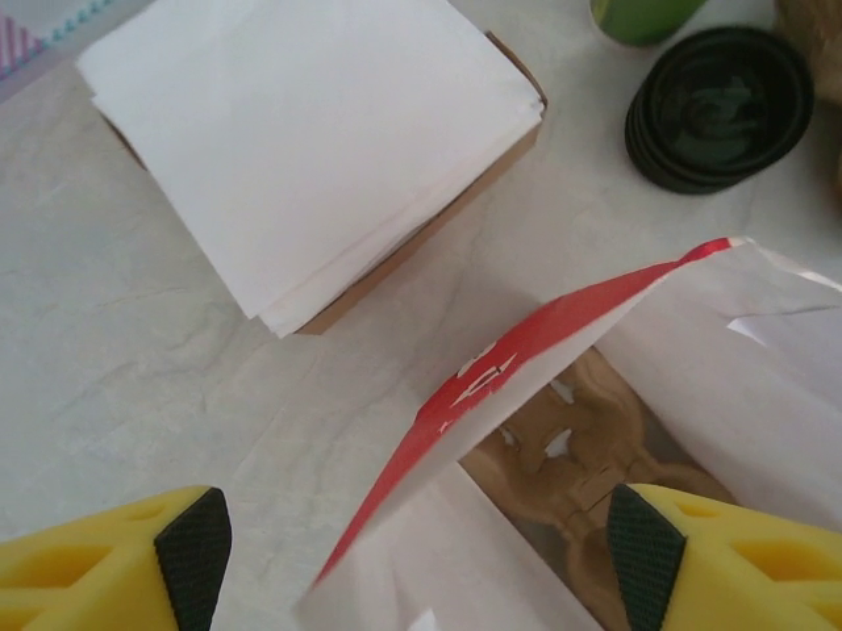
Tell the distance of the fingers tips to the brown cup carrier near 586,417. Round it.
28cm.
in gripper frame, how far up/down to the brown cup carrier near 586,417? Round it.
Down 14cm.
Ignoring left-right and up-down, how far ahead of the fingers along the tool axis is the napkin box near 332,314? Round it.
23cm.
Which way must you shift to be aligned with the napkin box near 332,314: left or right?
Left.
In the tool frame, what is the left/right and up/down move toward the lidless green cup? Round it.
Right 14cm, up 10cm.
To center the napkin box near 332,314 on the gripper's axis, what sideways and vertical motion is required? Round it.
Left 5cm, down 7cm.
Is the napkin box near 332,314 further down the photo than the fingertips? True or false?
False.
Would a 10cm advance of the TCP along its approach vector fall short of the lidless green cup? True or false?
True.
